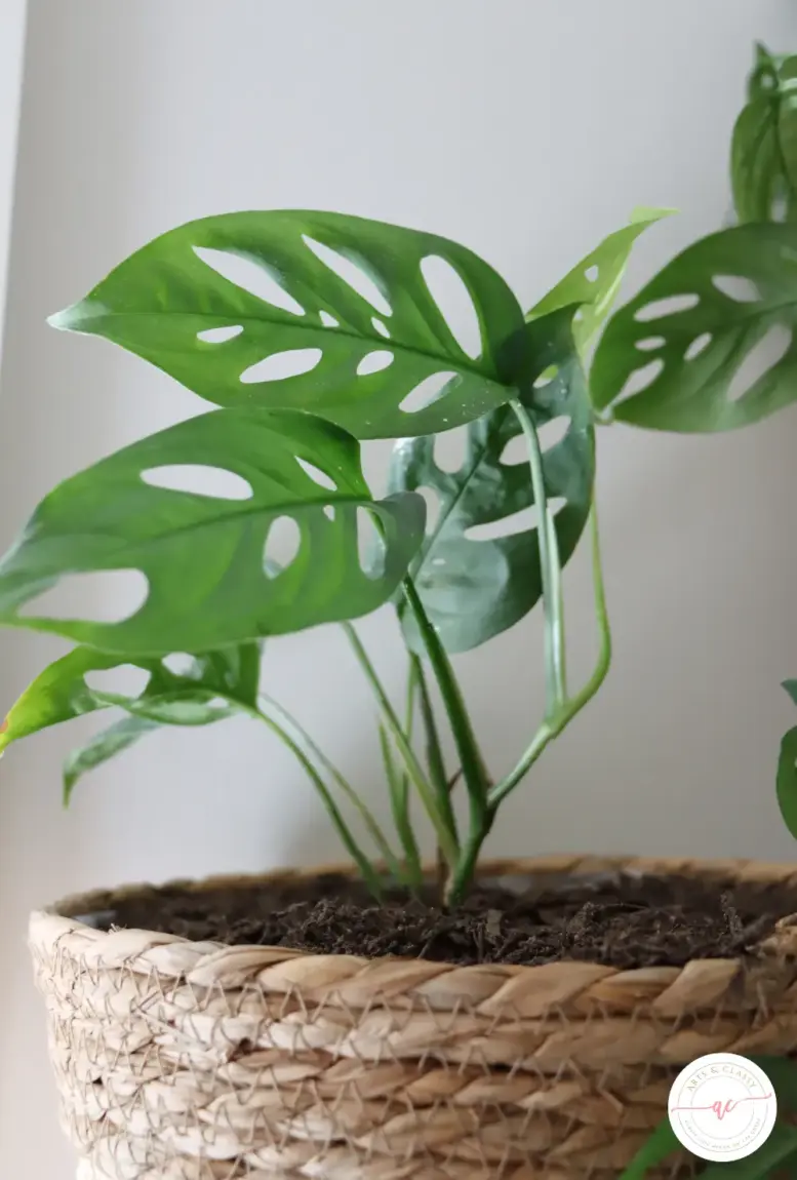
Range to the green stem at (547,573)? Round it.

It's about 17 in away.

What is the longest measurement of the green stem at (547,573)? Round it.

4 in or so.

